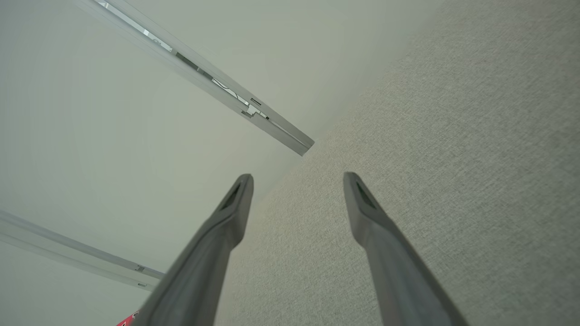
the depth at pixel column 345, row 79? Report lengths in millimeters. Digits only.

678

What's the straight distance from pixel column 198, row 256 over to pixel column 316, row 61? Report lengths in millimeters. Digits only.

673

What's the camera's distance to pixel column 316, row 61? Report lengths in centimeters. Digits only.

65.0

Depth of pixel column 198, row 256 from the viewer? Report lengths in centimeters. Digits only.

6.8

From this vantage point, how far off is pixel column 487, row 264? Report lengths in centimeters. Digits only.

13.9

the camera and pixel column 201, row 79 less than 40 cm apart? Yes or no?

No.

